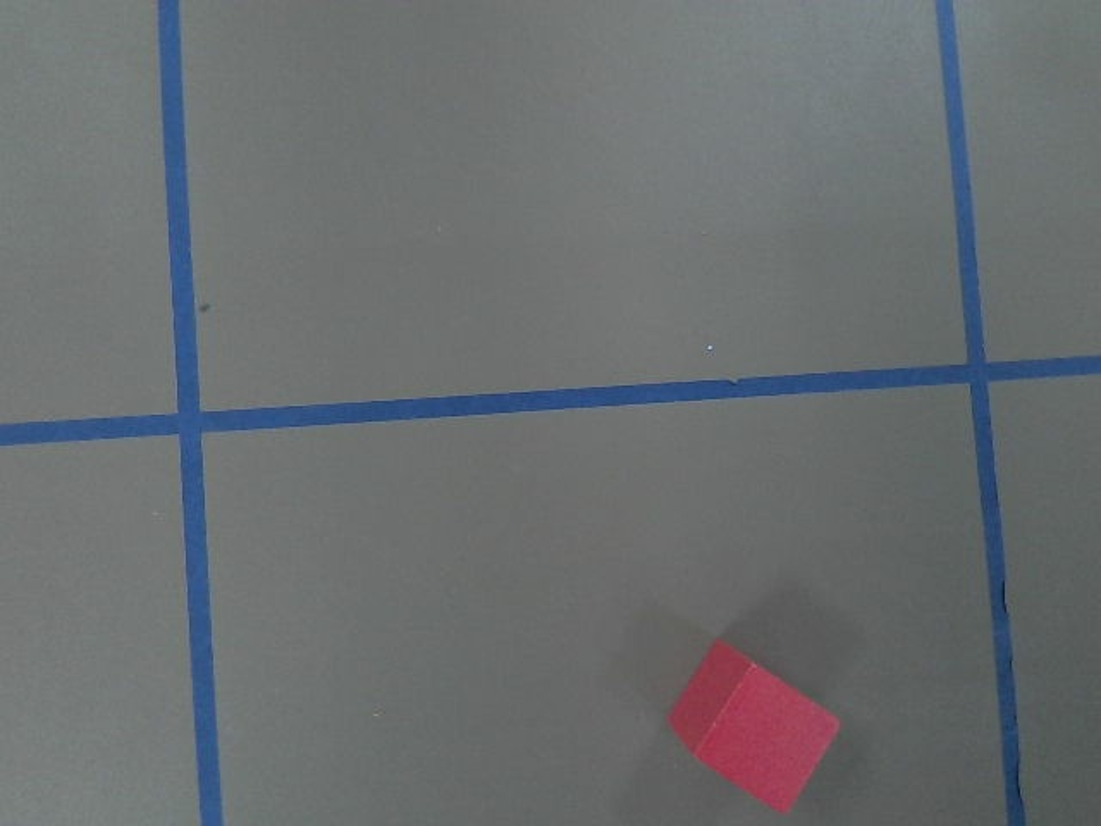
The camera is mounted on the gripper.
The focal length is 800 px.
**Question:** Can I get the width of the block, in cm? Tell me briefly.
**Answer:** Roughly 6.7 centimetres.

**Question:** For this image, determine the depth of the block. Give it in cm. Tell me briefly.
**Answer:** Roughly 35.7 centimetres from the viewpoint.

